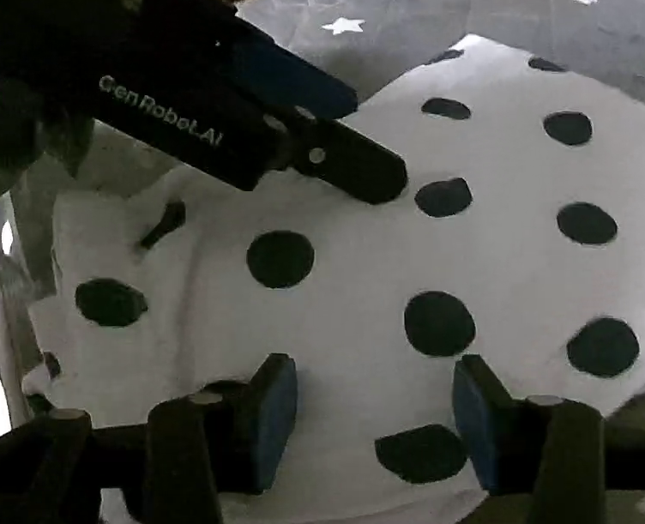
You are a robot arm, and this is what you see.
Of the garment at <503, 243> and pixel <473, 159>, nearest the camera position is the garment at <503, 243>.
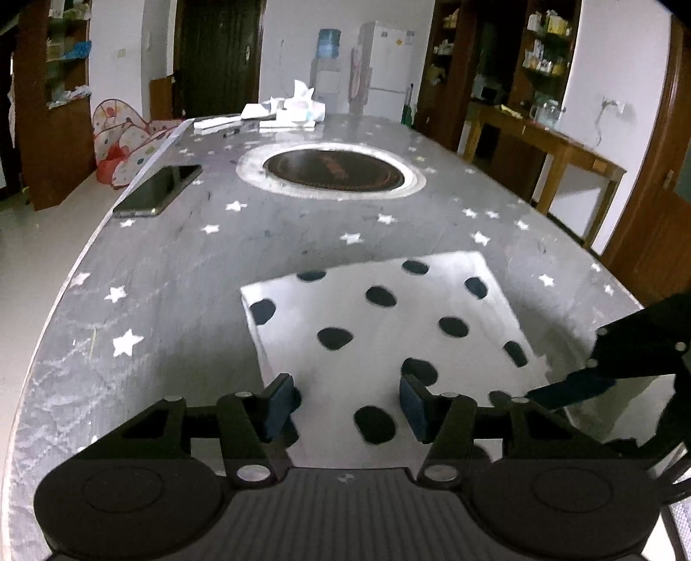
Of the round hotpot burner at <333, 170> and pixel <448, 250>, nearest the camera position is pixel <448, 250>.
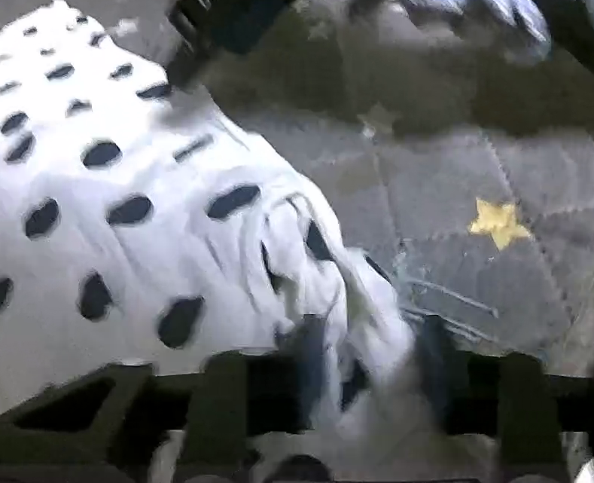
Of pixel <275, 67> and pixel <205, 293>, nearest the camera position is pixel <205, 293>.
